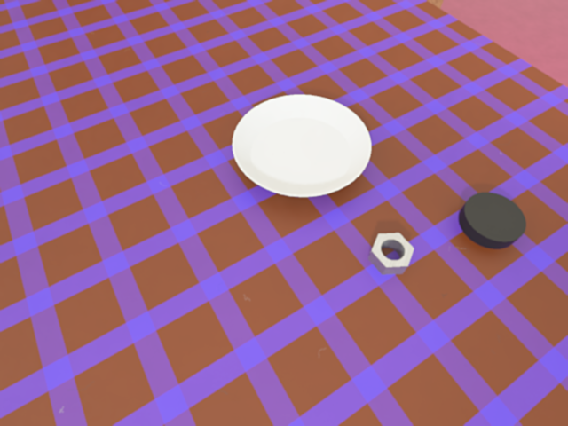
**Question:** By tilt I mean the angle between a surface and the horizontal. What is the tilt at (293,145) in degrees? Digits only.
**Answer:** 0

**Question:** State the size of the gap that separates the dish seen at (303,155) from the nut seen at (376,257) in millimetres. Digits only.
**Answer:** 44

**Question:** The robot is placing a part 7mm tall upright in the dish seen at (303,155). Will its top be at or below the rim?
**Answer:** Yes.

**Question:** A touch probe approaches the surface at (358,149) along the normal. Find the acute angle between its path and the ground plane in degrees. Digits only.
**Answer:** 44

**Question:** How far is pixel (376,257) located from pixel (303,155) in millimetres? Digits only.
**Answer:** 111

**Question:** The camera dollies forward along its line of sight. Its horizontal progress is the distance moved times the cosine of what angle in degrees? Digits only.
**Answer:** 57

